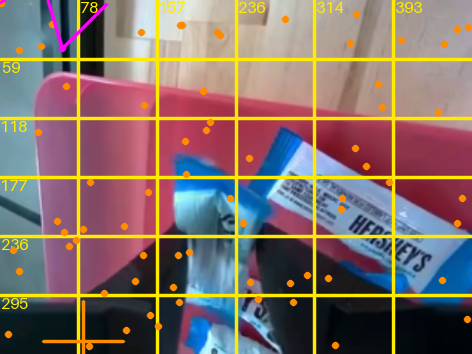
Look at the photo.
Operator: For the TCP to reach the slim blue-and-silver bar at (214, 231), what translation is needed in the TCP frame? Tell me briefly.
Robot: Move 4 mm to the left, 8 mm up and 12 mm back.
